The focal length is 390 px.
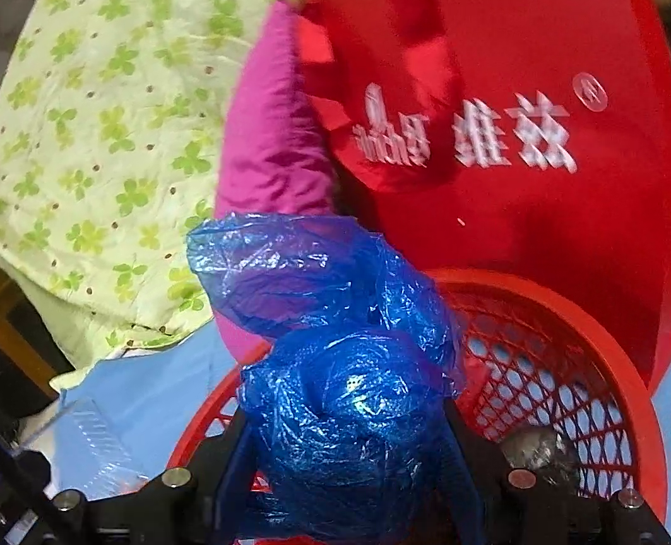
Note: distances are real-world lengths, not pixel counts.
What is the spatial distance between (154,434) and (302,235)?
564 millimetres

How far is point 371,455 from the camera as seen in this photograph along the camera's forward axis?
0.290 ft

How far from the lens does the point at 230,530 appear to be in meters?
0.07

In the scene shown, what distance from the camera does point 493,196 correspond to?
0.686 ft

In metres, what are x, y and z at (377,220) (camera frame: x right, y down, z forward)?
(0.040, -0.050, 0.363)

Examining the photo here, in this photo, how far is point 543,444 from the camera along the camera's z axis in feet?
0.51

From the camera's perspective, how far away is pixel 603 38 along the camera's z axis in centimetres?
10.6

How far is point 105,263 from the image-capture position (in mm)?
941

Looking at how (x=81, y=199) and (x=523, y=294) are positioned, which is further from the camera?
(x=81, y=199)

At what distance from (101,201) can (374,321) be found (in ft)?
3.55

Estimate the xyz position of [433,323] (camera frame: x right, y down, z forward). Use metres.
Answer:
(0.031, 0.016, 0.119)

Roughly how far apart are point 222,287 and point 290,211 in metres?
0.22

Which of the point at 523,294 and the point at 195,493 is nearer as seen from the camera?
the point at 195,493

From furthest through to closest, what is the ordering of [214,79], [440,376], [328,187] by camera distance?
[214,79] → [328,187] → [440,376]

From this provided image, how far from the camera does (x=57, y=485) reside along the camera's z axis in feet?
1.94

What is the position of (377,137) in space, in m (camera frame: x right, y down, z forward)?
(0.033, -0.108, 0.296)

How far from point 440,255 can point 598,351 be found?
17.3 centimetres

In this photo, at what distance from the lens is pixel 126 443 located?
564 millimetres

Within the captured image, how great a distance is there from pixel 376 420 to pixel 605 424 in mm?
102

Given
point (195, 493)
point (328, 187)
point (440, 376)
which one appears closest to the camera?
point (195, 493)

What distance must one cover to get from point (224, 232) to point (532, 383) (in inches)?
6.73

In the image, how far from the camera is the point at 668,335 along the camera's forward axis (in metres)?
0.17

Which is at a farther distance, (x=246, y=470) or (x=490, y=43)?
(x=490, y=43)
